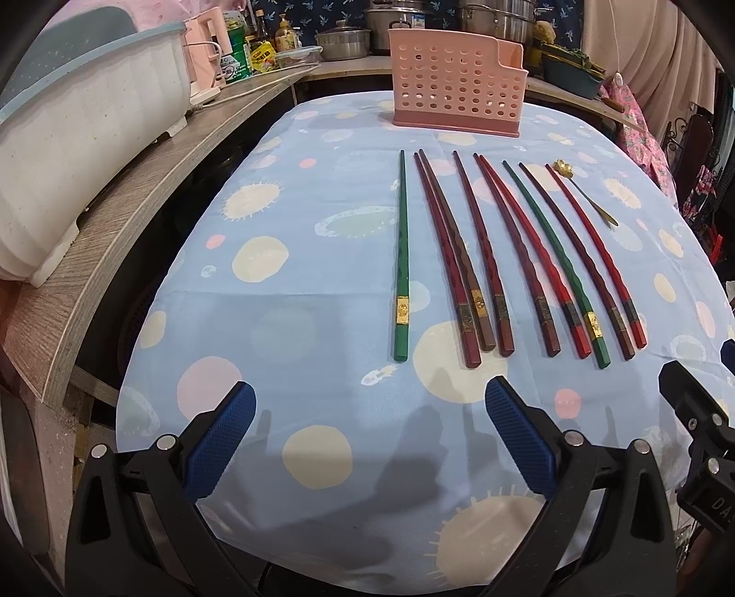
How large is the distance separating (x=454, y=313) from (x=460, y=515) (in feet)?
0.378

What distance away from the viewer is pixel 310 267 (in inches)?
7.77

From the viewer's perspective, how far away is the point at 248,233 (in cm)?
22.7

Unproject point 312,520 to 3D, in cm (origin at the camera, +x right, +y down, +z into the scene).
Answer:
(-2.7, 10.7, 10.3)

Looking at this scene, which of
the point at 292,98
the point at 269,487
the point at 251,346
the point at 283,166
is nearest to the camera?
the point at 269,487

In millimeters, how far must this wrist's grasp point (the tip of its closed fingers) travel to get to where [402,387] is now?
25

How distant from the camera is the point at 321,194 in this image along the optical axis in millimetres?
248

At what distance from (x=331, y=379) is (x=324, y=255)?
0.307 feet

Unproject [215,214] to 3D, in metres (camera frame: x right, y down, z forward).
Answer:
(-0.158, -0.086, 0.253)

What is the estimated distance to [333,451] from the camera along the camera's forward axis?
4.90 inches

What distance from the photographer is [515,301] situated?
0.166m

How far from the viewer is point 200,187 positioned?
0.478 m

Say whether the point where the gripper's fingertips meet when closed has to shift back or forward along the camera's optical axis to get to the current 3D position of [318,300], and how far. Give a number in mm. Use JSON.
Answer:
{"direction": "forward", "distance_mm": 49}

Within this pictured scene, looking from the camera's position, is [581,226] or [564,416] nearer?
[564,416]

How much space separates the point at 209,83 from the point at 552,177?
0.687 meters

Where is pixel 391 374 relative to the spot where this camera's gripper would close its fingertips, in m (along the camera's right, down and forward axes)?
(0.012, 0.006, 0.017)

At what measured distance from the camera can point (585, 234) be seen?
197 millimetres

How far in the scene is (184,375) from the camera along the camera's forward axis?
0.153m

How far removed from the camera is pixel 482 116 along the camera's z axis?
0.990 feet

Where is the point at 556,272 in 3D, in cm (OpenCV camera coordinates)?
(13.7, -1.8, 17.1)

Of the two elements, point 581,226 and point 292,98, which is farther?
point 292,98

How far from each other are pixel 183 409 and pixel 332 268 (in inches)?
5.49

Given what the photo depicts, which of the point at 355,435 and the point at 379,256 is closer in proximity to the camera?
the point at 355,435

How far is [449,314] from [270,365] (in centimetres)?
11.1

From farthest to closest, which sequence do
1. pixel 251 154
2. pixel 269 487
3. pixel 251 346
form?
pixel 251 154 > pixel 251 346 > pixel 269 487

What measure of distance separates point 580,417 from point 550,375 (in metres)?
0.033

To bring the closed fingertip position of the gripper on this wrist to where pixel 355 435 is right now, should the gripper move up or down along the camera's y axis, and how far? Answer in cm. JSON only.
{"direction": "down", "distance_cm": 3.4}
